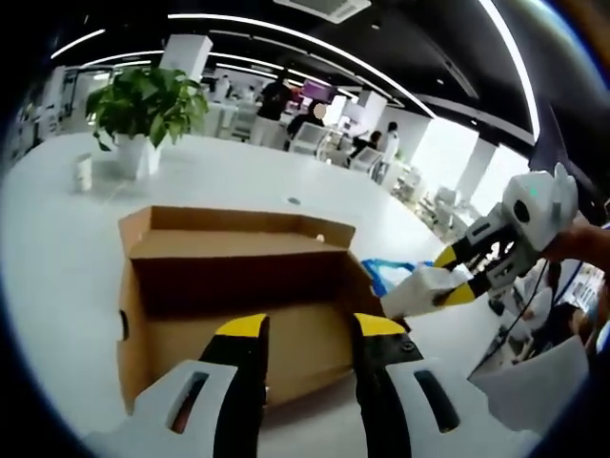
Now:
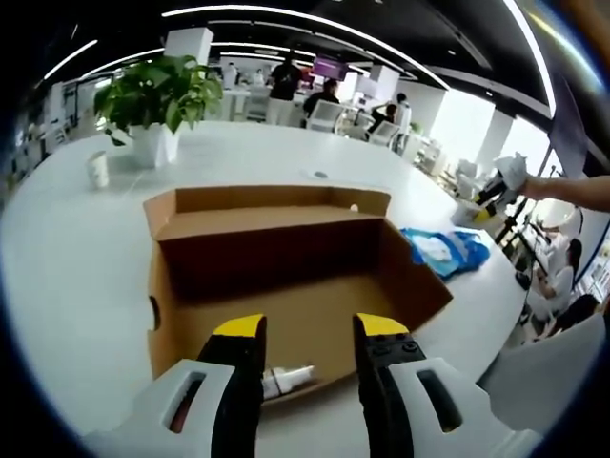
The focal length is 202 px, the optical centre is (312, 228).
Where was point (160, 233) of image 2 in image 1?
[133, 250]
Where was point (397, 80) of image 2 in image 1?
[384, 107]
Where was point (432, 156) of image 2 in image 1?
[412, 183]
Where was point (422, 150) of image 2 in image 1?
[402, 177]
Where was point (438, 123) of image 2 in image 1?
[421, 151]
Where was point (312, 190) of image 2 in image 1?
[282, 218]
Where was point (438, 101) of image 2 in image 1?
[423, 129]
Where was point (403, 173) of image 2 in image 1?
[379, 201]
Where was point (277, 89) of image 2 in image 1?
[266, 107]
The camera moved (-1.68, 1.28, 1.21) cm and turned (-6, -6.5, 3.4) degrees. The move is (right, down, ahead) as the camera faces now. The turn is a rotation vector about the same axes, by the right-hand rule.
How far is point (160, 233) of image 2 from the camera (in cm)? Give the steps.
In image 1: (133, 250)
Lens distortion: too large to triangulate
Depth by eye ≈ 16.9 cm
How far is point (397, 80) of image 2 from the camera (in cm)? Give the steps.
In image 1: (384, 107)
Lens distortion: too large to triangulate
Depth by eye ≈ 465.0 cm
